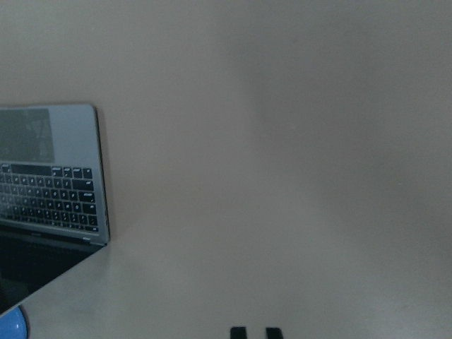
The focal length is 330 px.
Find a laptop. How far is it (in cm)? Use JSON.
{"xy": [54, 220], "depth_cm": 52.8}
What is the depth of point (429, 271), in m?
0.34
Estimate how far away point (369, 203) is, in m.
0.35
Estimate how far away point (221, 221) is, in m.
0.42
